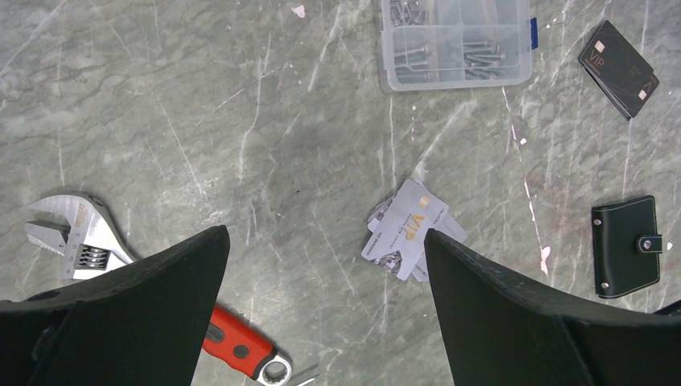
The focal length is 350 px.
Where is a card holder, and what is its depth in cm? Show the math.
Location: (627, 240)
Edge pixels: (625, 201), (630, 293)
Apparent span = sqrt((630 - 625)^2 + (293 - 201)^2) = 92 px
Real span ≈ 10.6 cm
Depth = focal length * real span / apparent span = 350 * 10.6 / 92 = 40.3 cm
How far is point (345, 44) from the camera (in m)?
0.32
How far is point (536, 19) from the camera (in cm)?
35.5
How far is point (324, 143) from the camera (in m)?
0.32
